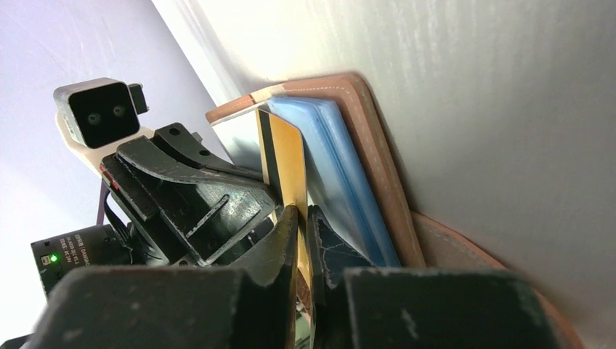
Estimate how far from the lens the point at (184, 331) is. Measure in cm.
approximately 3.0 cm
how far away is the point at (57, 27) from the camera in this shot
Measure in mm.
approximately 536 mm
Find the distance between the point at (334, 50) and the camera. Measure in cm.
approximately 7.3 cm
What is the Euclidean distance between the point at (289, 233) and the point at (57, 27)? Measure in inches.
approximately 26.1 in
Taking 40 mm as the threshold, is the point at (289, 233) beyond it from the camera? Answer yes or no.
yes
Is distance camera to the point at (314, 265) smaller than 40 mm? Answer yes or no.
no
